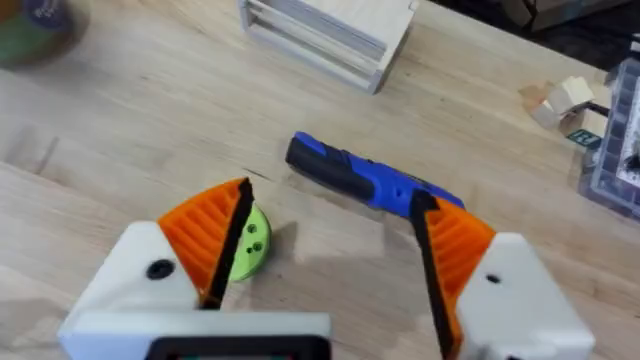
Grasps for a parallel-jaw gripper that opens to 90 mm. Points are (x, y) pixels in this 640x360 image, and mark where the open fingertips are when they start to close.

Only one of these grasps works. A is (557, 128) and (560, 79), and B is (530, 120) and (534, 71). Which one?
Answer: A

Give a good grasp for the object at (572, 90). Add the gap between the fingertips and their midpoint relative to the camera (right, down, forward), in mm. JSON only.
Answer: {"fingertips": [[544, 85], [573, 121]], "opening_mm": 55, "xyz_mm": [283, -86, 441]}

